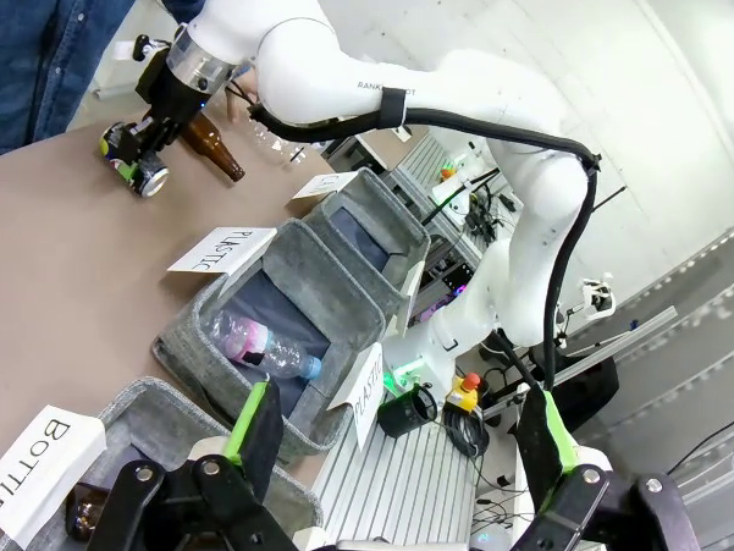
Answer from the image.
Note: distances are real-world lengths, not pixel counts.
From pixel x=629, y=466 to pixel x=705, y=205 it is 208 centimeters.
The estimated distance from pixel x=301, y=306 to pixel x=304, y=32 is 42 centimeters.
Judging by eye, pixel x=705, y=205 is 268 centimeters from the camera.
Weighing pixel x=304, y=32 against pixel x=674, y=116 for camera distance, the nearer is pixel x=304, y=32.
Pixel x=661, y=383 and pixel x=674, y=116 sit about 197 centimeters from each other.
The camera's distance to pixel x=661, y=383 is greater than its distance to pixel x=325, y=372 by 210 centimeters.
